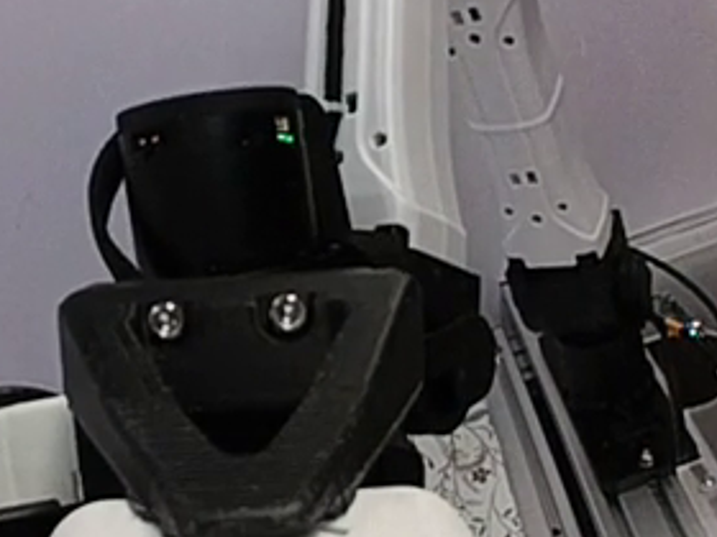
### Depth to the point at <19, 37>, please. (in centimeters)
70.0 cm

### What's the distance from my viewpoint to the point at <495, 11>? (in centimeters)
43.6 cm

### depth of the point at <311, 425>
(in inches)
4.5 in

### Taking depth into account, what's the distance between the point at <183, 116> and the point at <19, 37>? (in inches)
21.7 in

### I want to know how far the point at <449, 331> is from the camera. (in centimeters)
30.1 cm

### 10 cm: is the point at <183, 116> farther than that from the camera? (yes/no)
yes

